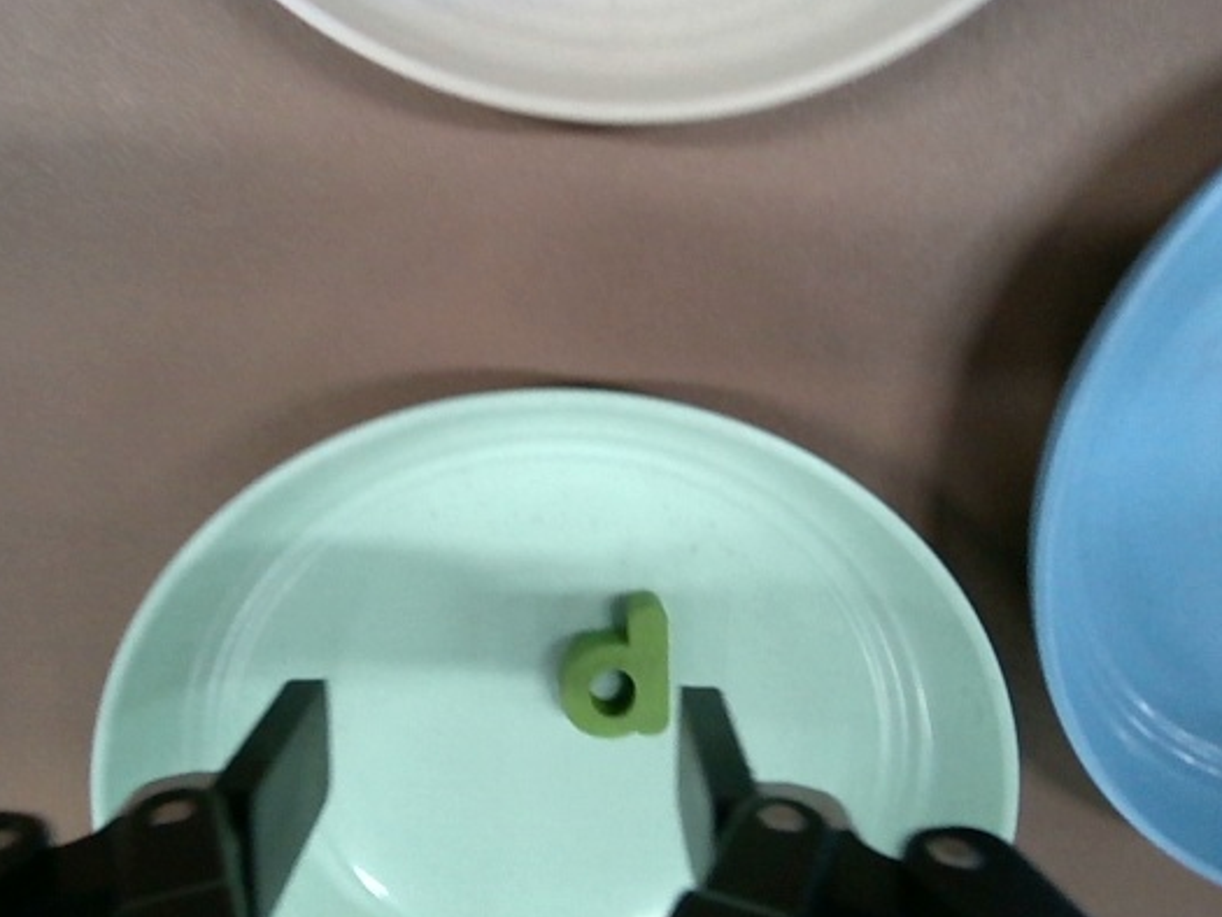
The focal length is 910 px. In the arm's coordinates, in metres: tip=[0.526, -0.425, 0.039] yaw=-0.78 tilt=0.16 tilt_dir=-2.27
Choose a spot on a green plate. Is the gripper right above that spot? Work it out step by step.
Green plate: at (420, 564)
Going straight down, the gripper lands at: (510, 645)
Error right in the image ≈ -0.018 m
Error up in the image ≈ 0.021 m
Image right, in the arm's axes = (cos(yaw), sin(yaw)) = (cos(-0.78), sin(-0.78)) = (0.711, -0.703)
Image up, in the arm's axes = (-sin(yaw), cos(yaw)) = (0.703, 0.711)
Move = error right · image right + error up · image up = -0.018 · (0.711, -0.703) + 0.021 · (0.703, 0.711) = (0.002, 0.028) m
Goal = tip + move = (0.526, -0.425) + (0.002, 0.028) = (0.528, -0.397) m
Length of the move = √(0.002² + 0.028²) = 0.028 m
Lined up (within 0.02 m)? 0.028 ≥ 0.02, so no
